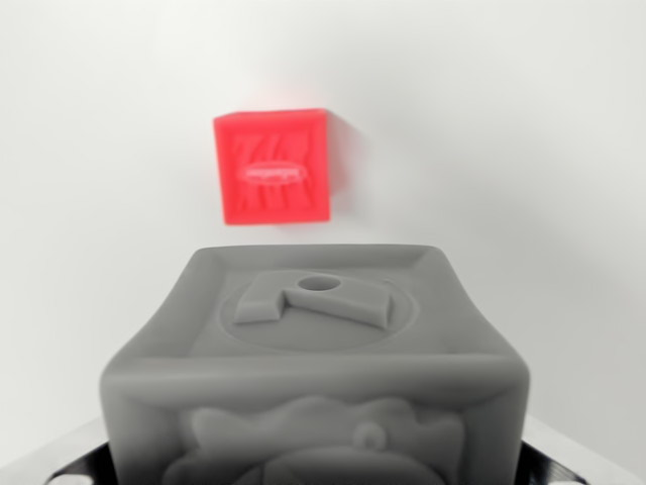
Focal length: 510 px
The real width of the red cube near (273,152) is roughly 2.1 inches.
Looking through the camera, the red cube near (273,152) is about 9.9 inches away.
